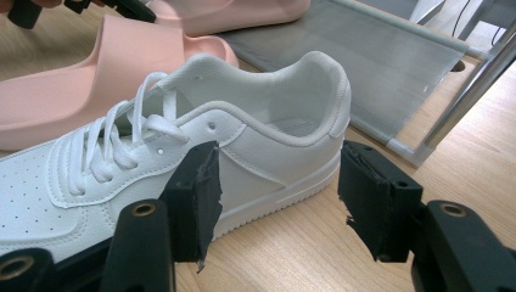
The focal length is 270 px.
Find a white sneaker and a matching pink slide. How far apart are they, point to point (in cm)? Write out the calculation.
White sneaker: pixel (273, 114), depth ≈ 23.2 cm
Matching pink slide: pixel (203, 16), depth ≈ 36.3 cm
Difference across the image ≈ 17.5 cm
Depth difference = 36.3 - 23.2 = 13.1 cm
Total distance = sqrt(difference across the image^2 + depth difference^2) = sqrt(17.5^2 + 13.1^2) = 21.9 cm
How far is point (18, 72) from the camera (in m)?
0.31
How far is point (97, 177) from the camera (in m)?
0.14
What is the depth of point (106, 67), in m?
0.22
